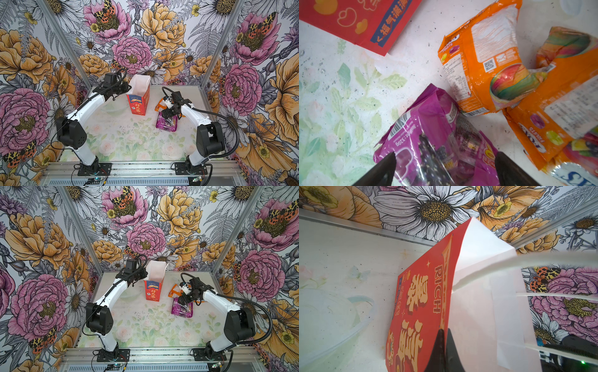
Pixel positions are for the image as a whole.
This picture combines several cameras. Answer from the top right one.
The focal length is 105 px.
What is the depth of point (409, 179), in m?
0.123
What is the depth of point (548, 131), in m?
0.126
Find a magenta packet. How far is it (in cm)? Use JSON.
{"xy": [436, 145], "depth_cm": 11.4}
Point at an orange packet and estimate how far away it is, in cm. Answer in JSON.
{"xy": [481, 67], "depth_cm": 12.0}
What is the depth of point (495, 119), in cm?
18.4
